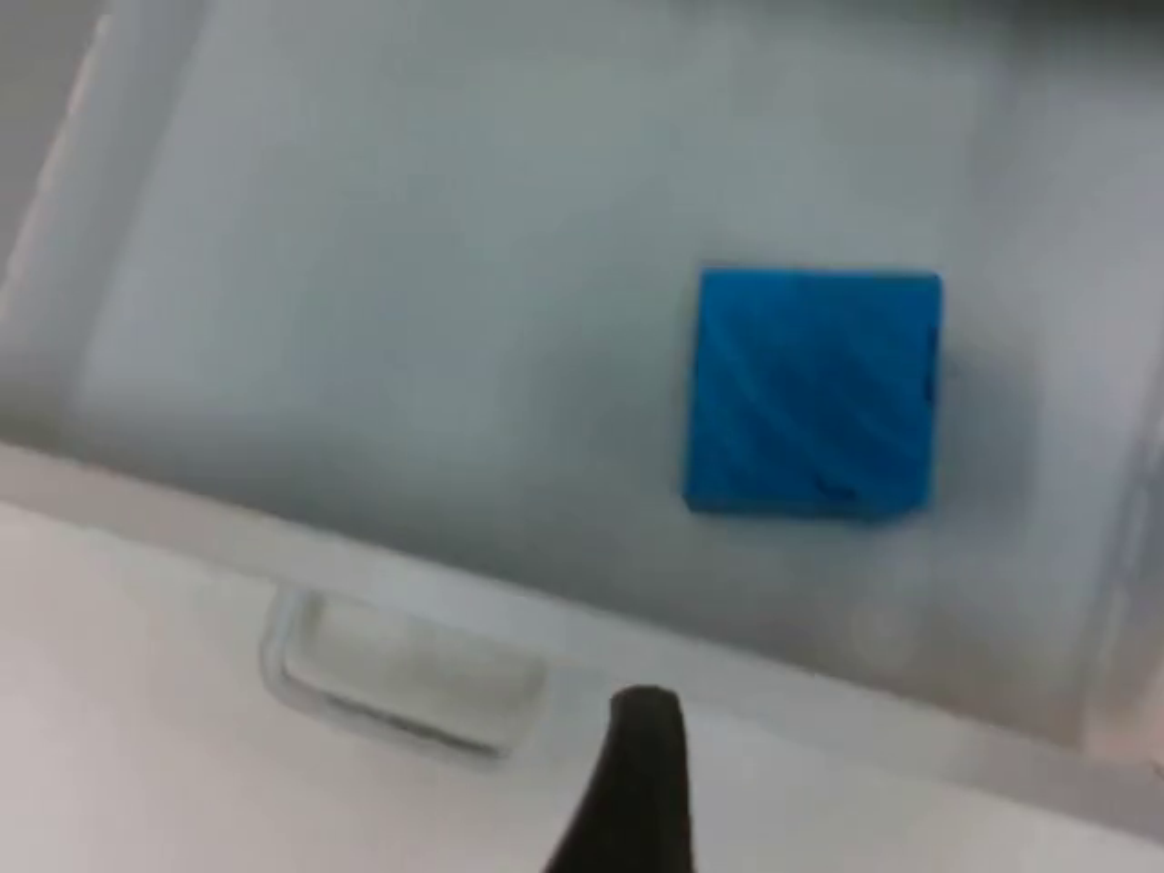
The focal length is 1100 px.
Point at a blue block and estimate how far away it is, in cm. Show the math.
Position in the image: (813, 377)
Edges: (692, 388), (935, 397)
Size in pixels = sqrt((935 - 692)^2 + (397 - 388)^2) = 243 px
Real size ≈ 5.0 cm
Depth = focal length * real size / size in pixels = 1100 * 5.0 / 243 = 22.6 cm
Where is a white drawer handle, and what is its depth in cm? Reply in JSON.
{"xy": [373, 719], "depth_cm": 27.9}
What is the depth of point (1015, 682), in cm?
26.9
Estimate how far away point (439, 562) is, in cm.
29.0
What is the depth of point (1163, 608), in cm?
27.1
